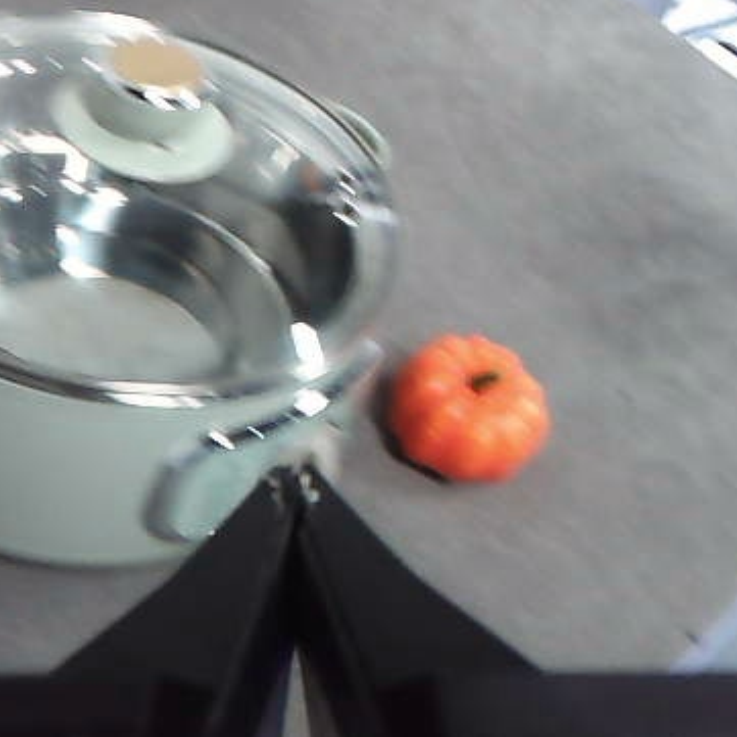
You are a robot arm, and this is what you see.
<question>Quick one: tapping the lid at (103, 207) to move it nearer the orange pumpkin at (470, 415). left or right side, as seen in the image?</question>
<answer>Left</answer>
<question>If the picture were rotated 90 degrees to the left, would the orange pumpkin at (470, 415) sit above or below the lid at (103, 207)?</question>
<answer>Above</answer>
